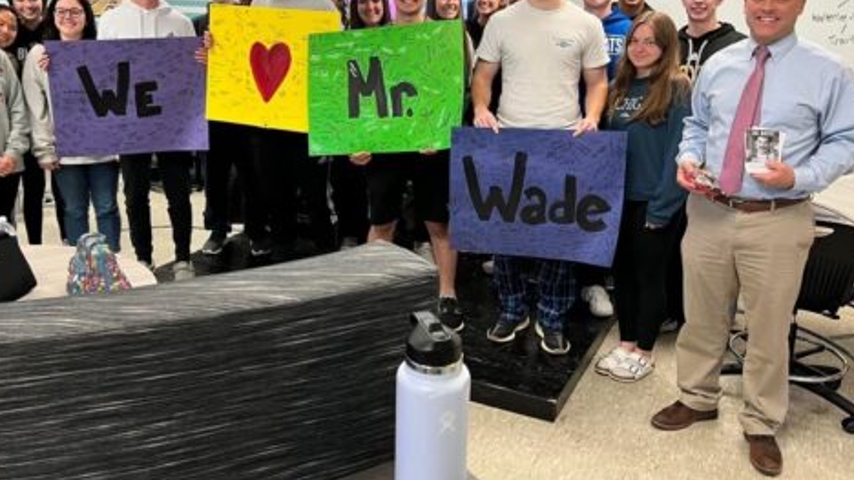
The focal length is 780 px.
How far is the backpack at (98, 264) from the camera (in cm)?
199.2
